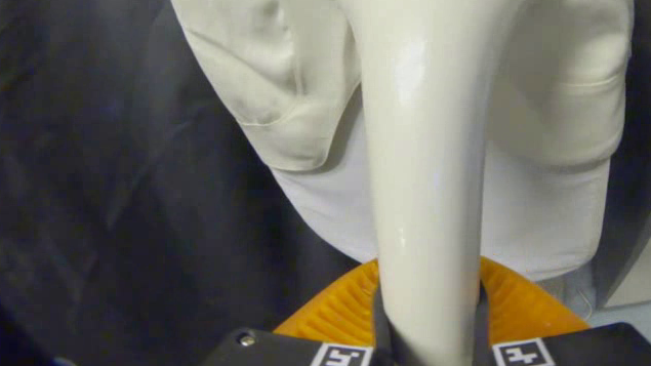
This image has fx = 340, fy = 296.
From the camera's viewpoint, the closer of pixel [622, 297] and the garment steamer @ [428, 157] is the garment steamer @ [428, 157].
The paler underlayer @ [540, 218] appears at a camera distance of 9 inches.
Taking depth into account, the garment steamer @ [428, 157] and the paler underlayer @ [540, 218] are 8 inches apart.
